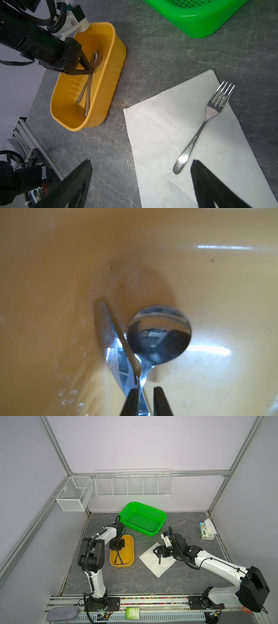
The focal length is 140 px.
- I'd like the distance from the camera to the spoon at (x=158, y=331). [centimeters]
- ~7.4cm
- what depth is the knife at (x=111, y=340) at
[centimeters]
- ~8.4cm
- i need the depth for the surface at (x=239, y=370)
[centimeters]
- ~9.2cm
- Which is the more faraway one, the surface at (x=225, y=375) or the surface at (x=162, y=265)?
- the surface at (x=225, y=375)
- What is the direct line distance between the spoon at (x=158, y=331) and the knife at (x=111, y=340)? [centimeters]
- ~2.9cm
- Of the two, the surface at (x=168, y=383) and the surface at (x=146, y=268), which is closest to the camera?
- the surface at (x=146, y=268)
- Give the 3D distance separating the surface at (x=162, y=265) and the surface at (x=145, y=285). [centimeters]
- ~1.3cm
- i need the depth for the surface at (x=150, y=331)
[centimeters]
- ~7.4cm
